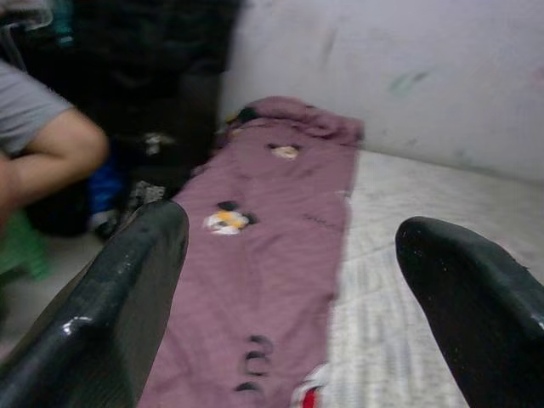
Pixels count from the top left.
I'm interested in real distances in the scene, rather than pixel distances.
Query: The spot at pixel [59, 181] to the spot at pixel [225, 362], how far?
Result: 0.721 m
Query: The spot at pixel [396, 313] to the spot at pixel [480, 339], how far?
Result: 0.632 m
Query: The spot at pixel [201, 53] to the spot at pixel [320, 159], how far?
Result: 0.497 m
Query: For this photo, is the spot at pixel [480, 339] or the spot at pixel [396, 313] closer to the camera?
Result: The spot at pixel [480, 339]
